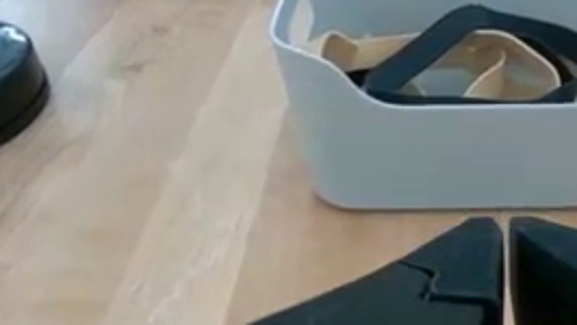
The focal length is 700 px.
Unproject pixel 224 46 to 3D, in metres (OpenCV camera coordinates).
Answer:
(-0.038, -0.073, 0.455)

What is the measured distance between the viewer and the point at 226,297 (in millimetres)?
281

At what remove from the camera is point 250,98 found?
0.399m

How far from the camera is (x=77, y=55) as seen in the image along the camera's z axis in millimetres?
467

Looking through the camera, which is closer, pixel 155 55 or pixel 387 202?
pixel 387 202

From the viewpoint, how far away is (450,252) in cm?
8.4

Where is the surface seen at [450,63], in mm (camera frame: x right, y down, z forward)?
(84, -52, 358)

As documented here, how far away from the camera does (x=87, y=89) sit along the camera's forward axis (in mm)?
428

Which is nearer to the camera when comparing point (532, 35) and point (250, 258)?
point (250, 258)

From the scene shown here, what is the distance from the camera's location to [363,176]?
29.1 centimetres

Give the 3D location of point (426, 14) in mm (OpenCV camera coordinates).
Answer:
(76, -82, 378)

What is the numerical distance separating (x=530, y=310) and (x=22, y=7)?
0.515 meters

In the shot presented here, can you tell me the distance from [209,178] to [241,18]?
0.177 metres

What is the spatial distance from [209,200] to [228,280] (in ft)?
0.172

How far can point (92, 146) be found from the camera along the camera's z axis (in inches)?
14.96

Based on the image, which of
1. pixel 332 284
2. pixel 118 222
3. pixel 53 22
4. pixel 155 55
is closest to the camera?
pixel 332 284

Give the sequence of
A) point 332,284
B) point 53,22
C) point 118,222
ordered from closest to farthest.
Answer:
point 332,284, point 118,222, point 53,22

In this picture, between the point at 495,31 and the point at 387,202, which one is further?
the point at 495,31

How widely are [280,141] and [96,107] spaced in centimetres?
11.5

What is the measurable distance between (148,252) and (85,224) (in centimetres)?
3.8

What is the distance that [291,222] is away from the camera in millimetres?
310

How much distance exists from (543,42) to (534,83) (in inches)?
1.16

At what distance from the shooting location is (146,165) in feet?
1.178
